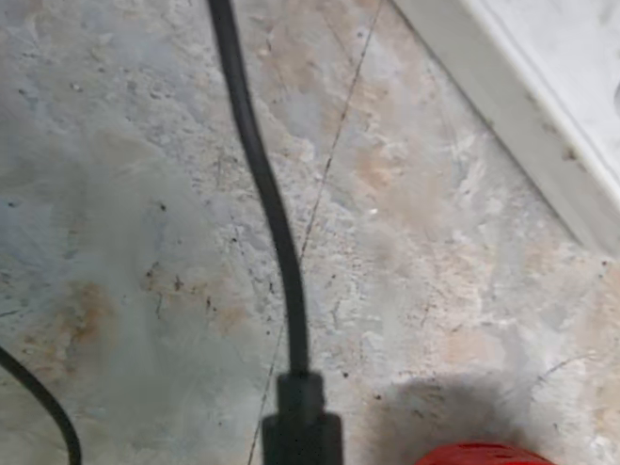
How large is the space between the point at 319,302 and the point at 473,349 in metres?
0.044

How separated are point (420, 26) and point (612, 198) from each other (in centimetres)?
6.0

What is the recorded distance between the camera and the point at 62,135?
152mm

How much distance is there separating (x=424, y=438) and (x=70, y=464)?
0.295ft

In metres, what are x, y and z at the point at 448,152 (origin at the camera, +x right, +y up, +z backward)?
(0.036, 0.018, -0.169)

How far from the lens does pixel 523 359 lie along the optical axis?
0.169 metres

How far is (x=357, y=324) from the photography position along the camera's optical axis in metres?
0.162

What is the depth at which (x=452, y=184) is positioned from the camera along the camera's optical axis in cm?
16.8

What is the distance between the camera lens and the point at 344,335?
16.1 centimetres

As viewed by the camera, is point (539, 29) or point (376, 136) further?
point (376, 136)

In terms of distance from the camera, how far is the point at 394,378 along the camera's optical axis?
16.3 centimetres

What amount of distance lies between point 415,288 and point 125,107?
8.3 centimetres

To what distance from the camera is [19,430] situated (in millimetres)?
147

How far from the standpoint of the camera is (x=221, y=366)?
15.5 cm

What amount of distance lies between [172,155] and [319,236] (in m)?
0.040

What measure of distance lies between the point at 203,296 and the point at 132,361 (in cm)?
2.3

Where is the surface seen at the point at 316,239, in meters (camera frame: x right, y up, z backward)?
(0.001, -0.003, -0.161)

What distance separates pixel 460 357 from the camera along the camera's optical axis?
0.166m

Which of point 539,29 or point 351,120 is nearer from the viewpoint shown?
point 539,29

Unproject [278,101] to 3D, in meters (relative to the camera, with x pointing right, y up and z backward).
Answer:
(-0.008, 0.029, -0.162)
